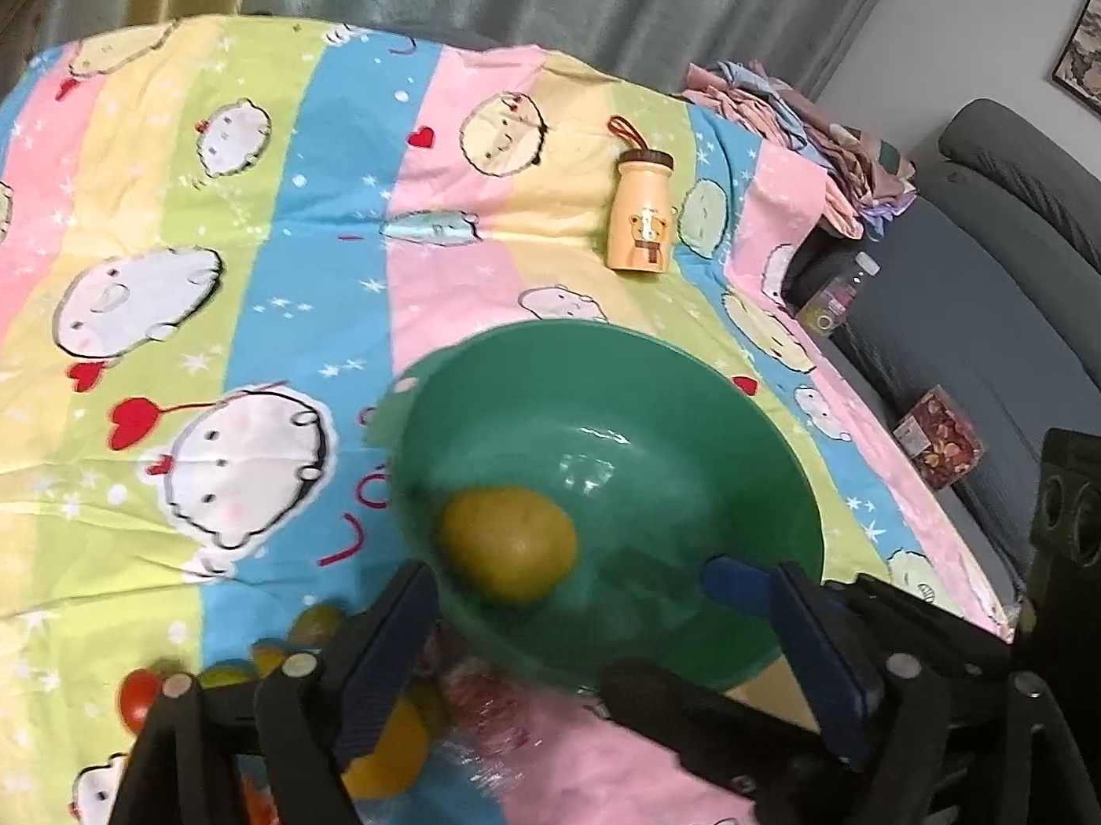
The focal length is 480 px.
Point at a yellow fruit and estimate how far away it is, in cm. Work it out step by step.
Location: (508, 546)
Endpoints: (443, 506), (567, 577)
Size in the image = √((567 − 443)² + (577 − 506)²) = 143 px
Real size ≈ 6.2 cm
Distance = focal length × real size ÷ size in the image = 480 × 6.2 ÷ 143 = 20.8 cm
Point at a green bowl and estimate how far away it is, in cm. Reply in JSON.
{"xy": [764, 475], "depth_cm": 26.9}
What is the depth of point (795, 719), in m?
0.232
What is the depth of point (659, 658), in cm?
21.9
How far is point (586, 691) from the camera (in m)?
0.140
